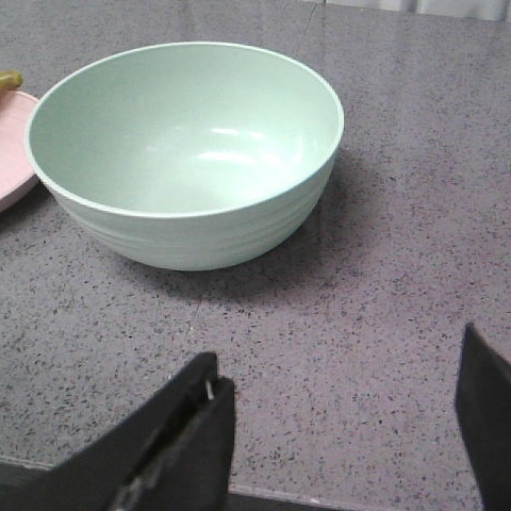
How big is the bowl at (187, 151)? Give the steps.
True size ≈ 17.4 cm
Edges: (28, 155), (334, 155)
Apparent size = 334 - 28 = 306 px
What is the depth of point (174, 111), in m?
0.42
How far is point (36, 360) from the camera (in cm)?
31.9
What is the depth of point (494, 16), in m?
0.70
